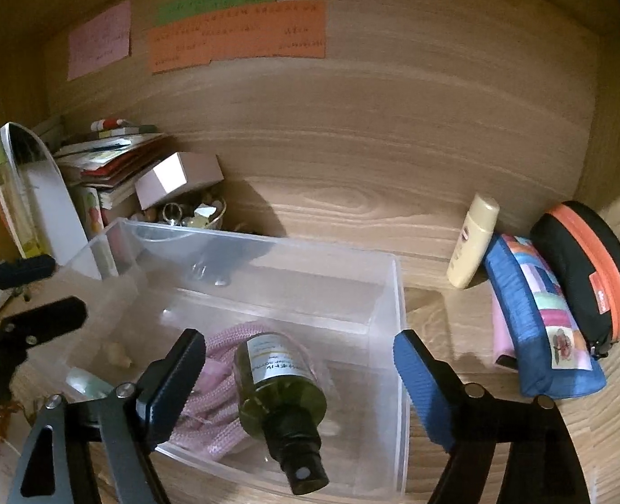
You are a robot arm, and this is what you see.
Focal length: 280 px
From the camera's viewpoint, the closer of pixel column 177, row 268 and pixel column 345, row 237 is pixel column 177, row 268.
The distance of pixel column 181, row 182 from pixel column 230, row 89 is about 4.4 inches.
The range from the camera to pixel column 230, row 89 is 9.7 inches.
